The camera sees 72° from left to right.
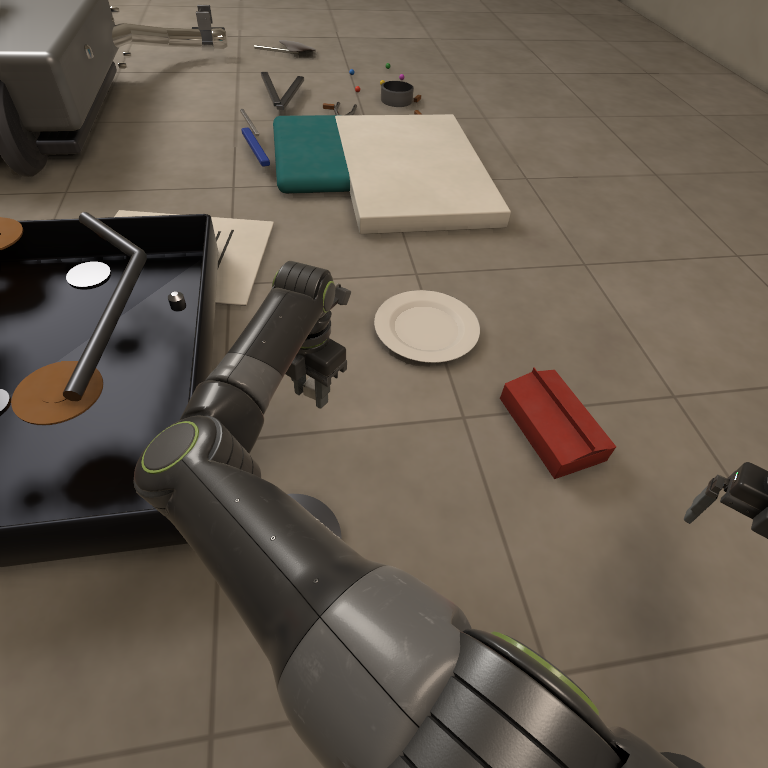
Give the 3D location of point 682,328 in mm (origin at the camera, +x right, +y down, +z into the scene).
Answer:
(771, -143, 1356)

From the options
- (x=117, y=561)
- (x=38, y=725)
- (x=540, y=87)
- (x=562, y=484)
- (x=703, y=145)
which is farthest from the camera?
(x=540, y=87)

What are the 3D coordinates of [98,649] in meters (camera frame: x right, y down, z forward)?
(-0.431, 0.401, 0.792)

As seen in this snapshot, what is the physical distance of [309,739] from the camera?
0.272 metres

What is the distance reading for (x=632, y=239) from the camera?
1.620 m

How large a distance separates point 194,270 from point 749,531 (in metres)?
1.375

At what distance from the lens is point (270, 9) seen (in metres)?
2.984

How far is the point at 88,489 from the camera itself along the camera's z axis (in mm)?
951

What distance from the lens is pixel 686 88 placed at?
2.521 meters

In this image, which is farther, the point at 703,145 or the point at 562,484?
the point at 703,145

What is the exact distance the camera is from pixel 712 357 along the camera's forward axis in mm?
1291

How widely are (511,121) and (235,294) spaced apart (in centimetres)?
148.5

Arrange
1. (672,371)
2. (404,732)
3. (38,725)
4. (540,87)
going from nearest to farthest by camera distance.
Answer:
(404,732), (38,725), (672,371), (540,87)

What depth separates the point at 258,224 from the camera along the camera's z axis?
1.544 meters

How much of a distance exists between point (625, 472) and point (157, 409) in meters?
0.959

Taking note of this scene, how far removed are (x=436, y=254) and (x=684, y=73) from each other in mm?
2158

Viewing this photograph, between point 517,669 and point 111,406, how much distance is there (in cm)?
104.5

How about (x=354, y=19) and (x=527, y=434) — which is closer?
(x=527, y=434)

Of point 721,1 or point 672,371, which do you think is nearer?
point 672,371

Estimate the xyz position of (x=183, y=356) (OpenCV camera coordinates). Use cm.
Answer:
(-45.0, -6.2, 117.8)

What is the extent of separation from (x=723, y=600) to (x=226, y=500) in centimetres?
90.0

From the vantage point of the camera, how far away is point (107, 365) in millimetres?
1148

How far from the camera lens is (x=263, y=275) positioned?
140.3 cm
